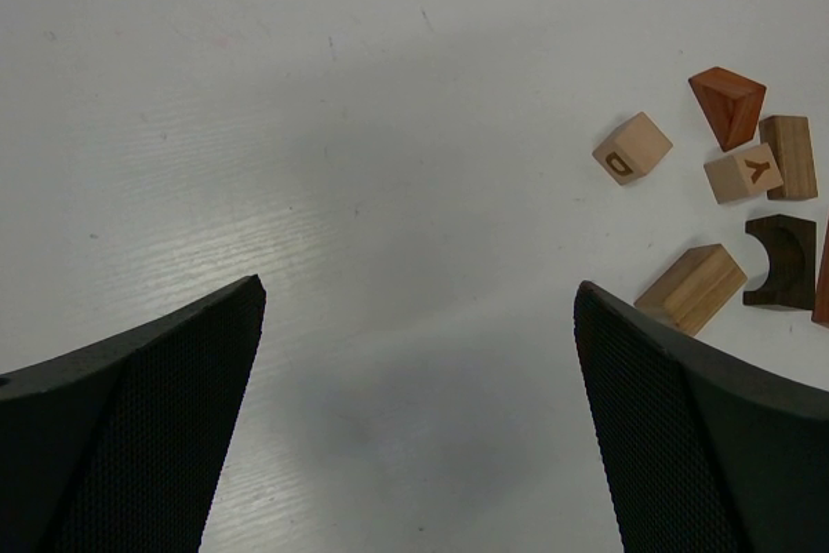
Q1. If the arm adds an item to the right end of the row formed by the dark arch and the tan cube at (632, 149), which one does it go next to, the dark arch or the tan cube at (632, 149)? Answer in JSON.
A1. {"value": "the dark arch"}

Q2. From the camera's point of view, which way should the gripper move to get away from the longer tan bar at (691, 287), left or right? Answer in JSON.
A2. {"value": "left"}

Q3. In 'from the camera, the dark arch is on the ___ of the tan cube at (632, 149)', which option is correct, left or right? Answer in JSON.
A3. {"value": "right"}

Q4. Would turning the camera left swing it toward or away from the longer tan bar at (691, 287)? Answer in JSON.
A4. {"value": "away from"}

